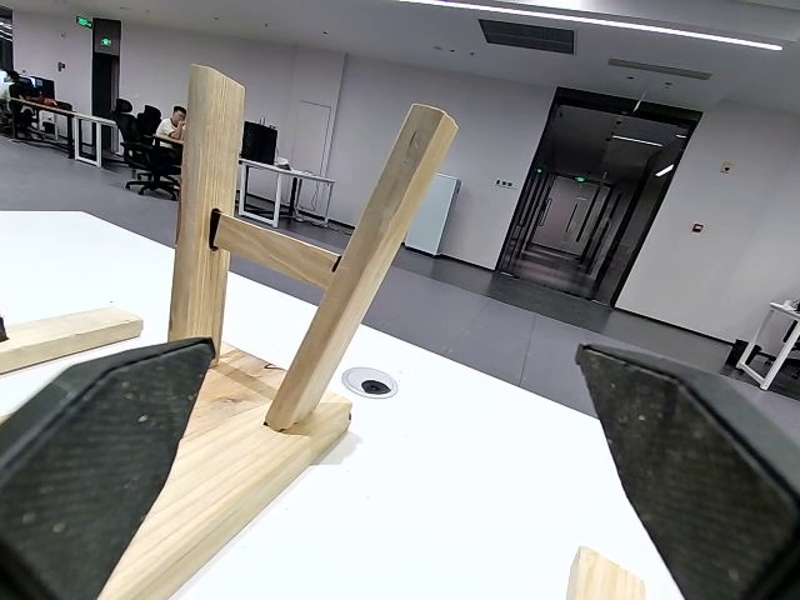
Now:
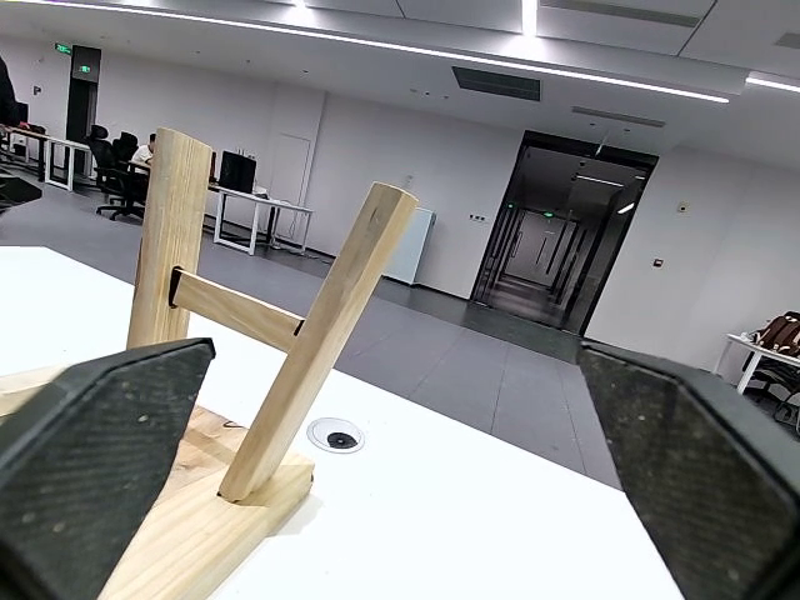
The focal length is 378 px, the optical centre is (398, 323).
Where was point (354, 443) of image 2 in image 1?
[387, 389]
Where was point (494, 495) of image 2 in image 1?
[526, 441]
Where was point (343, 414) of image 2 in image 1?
[375, 365]
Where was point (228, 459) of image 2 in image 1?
[271, 395]
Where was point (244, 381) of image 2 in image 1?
[279, 333]
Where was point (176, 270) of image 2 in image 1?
[215, 212]
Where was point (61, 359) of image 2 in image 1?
[109, 309]
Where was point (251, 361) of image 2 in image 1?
[281, 316]
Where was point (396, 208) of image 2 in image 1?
[436, 131]
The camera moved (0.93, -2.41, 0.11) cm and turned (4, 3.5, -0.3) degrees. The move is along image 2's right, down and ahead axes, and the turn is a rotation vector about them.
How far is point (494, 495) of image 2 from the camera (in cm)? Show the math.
Same point in image 1: (526, 441)
Lens distortion: small
Without the rotation = (526, 441) rotated by (-4, -3.5, 0.3) degrees = (503, 469)
Parallax in y = 469 - 495 = -26 px
Pixels from centre = 469 - 323 = 146 px
Depth = (focal length · move down - pixels from centre · move ahead) / parallax = (378 · (-2.41) - 146 · 0.11) / (-26) = (-910.98 - 16.06) / (-26) = -927.04 / (-26) = 35.7 cm
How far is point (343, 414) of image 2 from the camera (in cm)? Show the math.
Same point in image 1: (375, 365)
Lens distortion: small
Without the rotation = (375, 365) rotated by (-4, -3.5, 0.3) degrees = (351, 392)
Parallax in y = 392 - 414 = -22 px
Pixels from centre = 392 - 323 = 69 px
Depth = (focal length · move down - pixels from centre · move ahead) / parallax = (378 · (-2.41) - 69 · 0.11) / (-22) = (-910.98 - 7.59) / (-22) = -918.57 / (-22) = 41.8 cm
